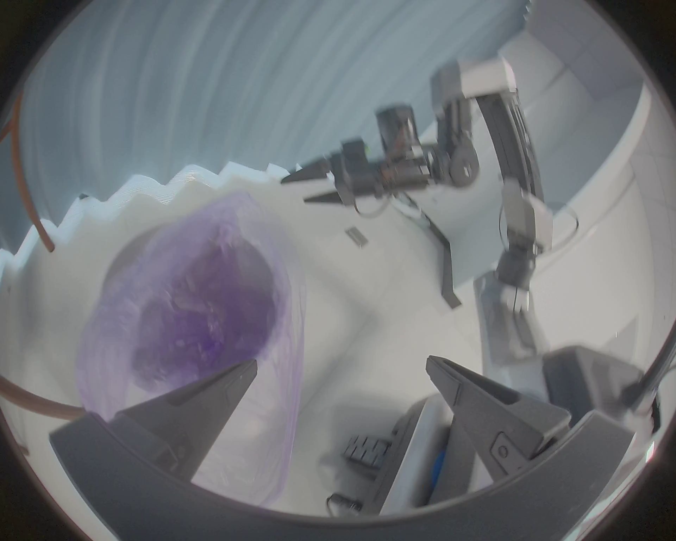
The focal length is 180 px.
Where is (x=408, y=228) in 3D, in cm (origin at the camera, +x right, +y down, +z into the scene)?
(56.4, -33.9, 138.8)

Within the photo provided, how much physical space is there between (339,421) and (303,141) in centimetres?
108.4

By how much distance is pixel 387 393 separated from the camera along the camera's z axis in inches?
20.06

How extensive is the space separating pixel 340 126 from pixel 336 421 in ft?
3.993

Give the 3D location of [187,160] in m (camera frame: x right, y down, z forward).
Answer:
(-0.488, -0.359, 0.427)

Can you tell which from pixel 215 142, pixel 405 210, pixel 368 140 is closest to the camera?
pixel 215 142

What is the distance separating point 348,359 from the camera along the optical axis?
0.518 meters

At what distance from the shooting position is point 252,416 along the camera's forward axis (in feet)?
1.031

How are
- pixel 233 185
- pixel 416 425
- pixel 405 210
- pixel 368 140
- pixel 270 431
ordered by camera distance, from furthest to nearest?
pixel 405 210 → pixel 368 140 → pixel 233 185 → pixel 270 431 → pixel 416 425

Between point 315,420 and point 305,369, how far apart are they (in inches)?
5.30

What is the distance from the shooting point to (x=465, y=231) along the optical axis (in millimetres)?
1693

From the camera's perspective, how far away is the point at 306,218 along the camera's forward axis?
769 mm

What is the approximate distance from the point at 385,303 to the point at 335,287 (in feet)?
0.802

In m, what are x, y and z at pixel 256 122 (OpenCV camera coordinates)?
(-0.296, -0.540, 0.513)

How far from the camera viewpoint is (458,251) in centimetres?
145.7

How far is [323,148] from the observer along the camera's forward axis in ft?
2.858

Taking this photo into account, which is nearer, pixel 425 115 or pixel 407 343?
pixel 407 343

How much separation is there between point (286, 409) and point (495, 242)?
150.9 centimetres

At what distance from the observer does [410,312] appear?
808mm

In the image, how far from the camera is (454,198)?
5.488 feet

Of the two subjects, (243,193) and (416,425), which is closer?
(416,425)

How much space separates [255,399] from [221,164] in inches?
32.11
